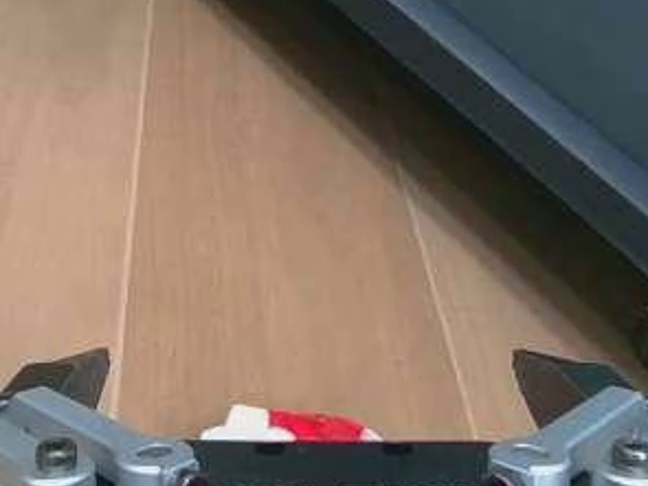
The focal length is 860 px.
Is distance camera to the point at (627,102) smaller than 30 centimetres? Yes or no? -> No
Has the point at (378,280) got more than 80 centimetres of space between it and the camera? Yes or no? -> No
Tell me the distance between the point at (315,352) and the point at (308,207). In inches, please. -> Approximately 3.3 inches.
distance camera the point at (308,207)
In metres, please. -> Estimated at 0.392 metres.
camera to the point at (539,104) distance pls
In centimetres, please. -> Looks like 37.5 centimetres.
